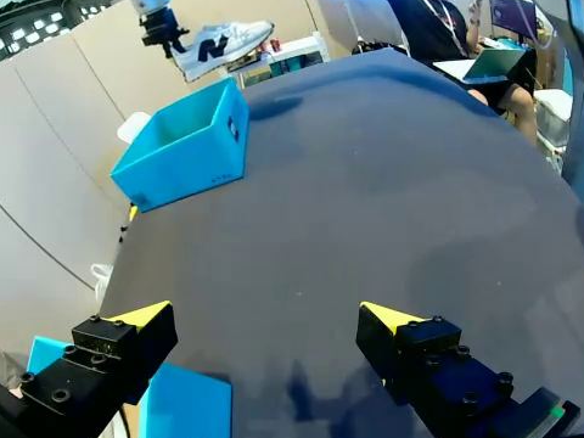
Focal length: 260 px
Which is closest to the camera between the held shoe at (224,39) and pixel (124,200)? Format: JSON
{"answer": "held shoe at (224,39)"}
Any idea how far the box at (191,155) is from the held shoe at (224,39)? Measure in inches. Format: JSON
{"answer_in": 12.8}
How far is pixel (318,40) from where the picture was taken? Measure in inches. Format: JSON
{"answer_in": 59.6}
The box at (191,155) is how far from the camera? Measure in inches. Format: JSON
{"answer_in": 19.2}
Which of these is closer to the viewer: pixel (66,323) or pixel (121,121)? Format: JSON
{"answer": "pixel (66,323)"}
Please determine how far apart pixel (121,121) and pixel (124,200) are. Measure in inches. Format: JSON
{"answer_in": 33.2}
